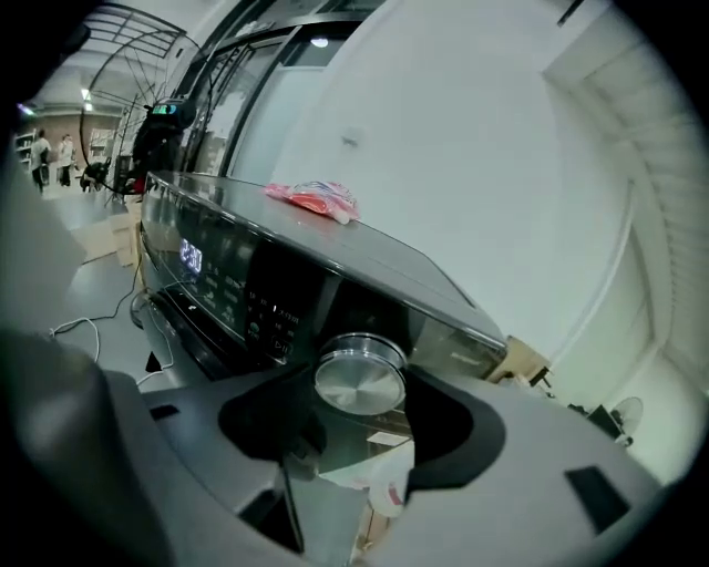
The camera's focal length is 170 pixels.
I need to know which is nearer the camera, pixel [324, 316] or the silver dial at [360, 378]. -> the silver dial at [360, 378]
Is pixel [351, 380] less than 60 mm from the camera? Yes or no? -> no
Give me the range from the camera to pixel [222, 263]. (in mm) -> about 111 mm
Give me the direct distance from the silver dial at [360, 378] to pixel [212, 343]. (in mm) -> about 128 mm
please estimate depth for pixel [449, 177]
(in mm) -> about 665 mm
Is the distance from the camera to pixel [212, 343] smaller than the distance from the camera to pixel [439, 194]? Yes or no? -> yes
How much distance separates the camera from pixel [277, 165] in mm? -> about 815 mm
